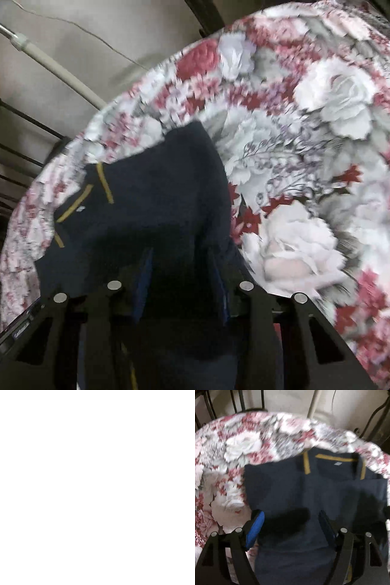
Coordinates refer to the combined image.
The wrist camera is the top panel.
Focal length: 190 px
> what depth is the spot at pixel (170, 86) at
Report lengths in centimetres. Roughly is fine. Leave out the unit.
18
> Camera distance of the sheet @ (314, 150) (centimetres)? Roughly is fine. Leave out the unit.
12
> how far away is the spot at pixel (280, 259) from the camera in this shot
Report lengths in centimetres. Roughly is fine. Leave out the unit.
11
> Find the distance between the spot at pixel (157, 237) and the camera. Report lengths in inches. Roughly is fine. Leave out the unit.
6
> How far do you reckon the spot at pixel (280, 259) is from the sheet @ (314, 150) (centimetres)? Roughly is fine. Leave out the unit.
8
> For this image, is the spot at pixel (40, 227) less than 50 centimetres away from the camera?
Yes
